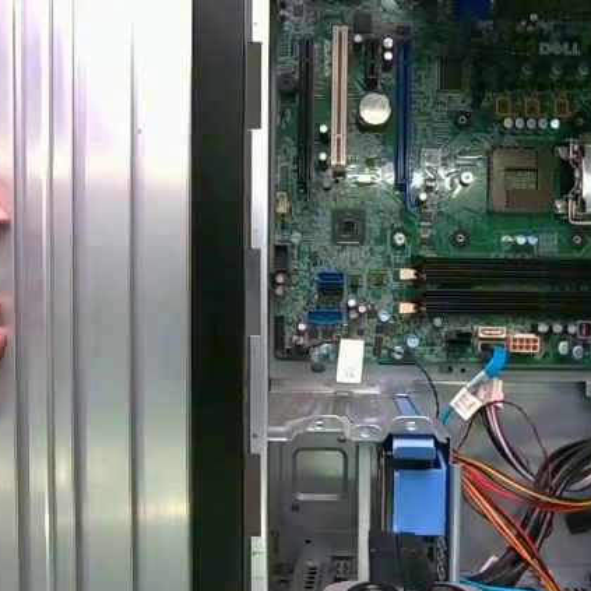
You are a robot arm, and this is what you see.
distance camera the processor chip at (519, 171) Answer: I'd say 35.3cm.
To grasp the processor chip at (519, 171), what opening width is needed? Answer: My estimate is 3.9cm.
